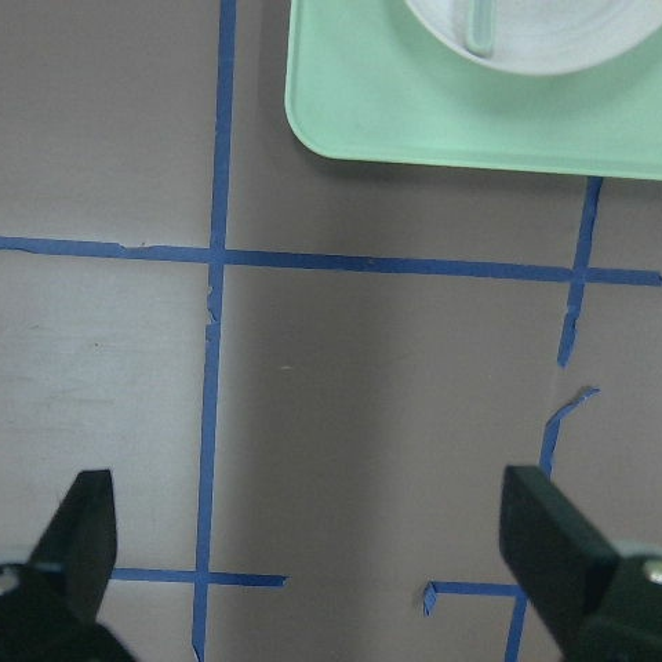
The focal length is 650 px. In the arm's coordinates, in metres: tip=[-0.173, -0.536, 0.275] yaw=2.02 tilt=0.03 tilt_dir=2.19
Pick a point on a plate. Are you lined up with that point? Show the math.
Plate: at (544, 37)
Going straight down, the gripper lands at: (275, 304)
Offset right in the picture ~ 0.164 m
Offset up in the picture ~ 0.162 m
Picture right, in the arm's axes = (cos(yaw), sin(yaw)) = (cos(2.02), sin(2.02)) = (-0.434, 0.901)
Picture up, in the arm's axes = (-sin(yaw), cos(yaw)) = (-0.901, -0.434)
Move = offset right * picture right + offset up * picture up = 0.164 * (-0.434, 0.901) + 0.162 * (-0.901, -0.434) = (-0.217, 0.077) m
Goal = tip + move = (-0.173, -0.536) + (-0.217, 0.077) = (-0.390, -0.459) m
Distance to move = sqrt((-0.217)**2 + 0.077**2) = 0.230 m
Lined up (within 0.02 m)? 0.230 >= 0.02, so no
